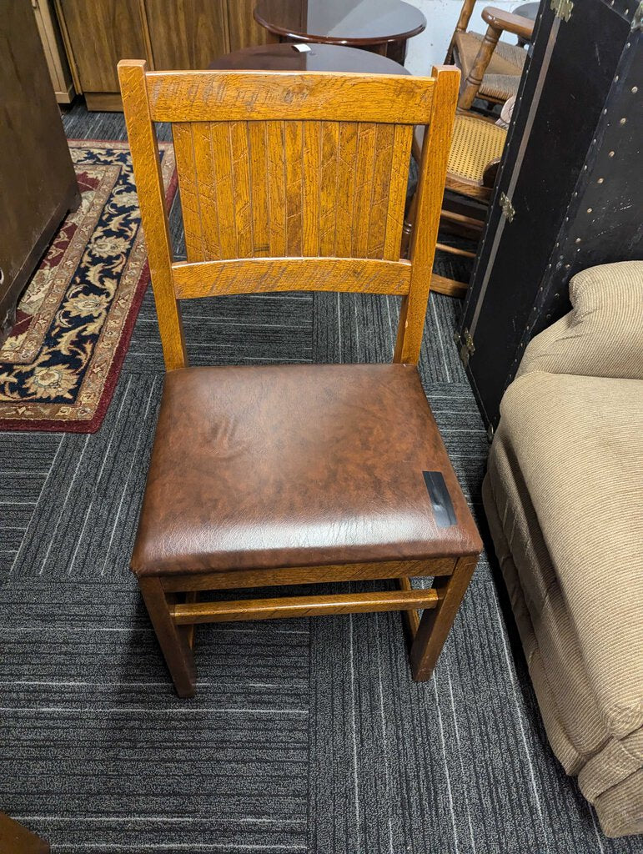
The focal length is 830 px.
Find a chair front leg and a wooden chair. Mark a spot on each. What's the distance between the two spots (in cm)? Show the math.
Chair front leg: at (440, 617), depth: about 134.0 cm
Wooden chair: at (307, 419), depth: about 133.2 cm
Offset across the image: about 38.8 cm
Depth offset = 134.0 - 133.2 = 0.8 cm
Distance = sqrt(offset across the image^2 + depth offset^2) = sqrt(38.8^2 + 0.8^2) = 38.8 cm
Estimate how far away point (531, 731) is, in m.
1.473
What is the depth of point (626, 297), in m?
1.445
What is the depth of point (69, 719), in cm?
146.2
